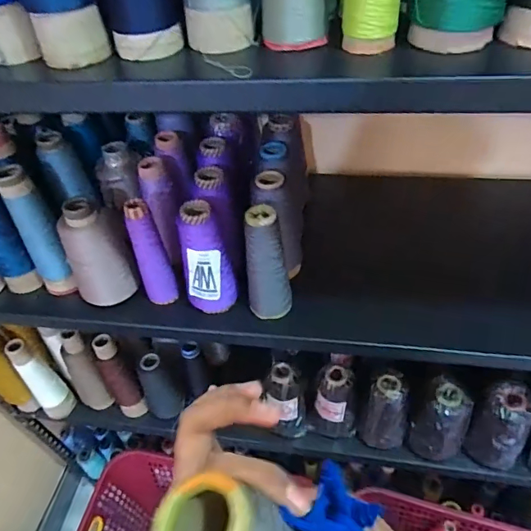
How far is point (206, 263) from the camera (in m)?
0.607
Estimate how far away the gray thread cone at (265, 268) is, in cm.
62.7
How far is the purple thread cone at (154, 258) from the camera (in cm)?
65.1
